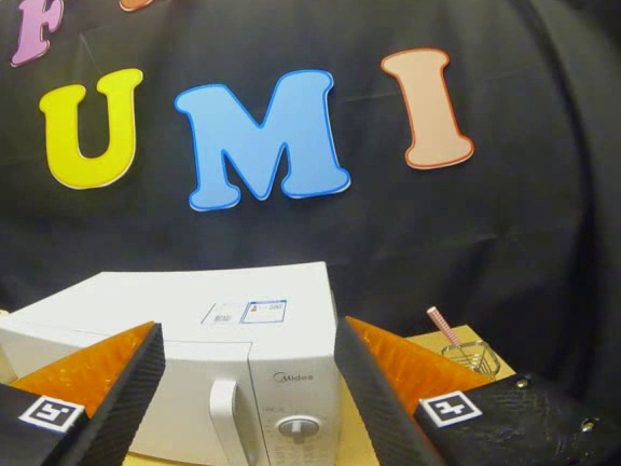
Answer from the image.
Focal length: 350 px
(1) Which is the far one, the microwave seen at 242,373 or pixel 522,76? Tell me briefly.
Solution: Pixel 522,76 is the farther one.
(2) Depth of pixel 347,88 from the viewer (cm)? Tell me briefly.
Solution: It's roughly 65.1 cm from the lens.
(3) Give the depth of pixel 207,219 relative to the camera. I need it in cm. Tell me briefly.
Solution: I'd estimate 71.2 cm.
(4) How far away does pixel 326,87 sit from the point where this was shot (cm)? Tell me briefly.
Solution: That's 65.2 cm.
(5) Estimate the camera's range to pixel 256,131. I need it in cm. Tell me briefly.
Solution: About 67.4 cm from the camera.
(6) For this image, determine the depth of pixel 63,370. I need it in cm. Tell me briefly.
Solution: The camera is 9.2 cm from pixel 63,370.
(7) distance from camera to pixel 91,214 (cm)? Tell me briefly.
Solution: Depth: 70.8 cm.
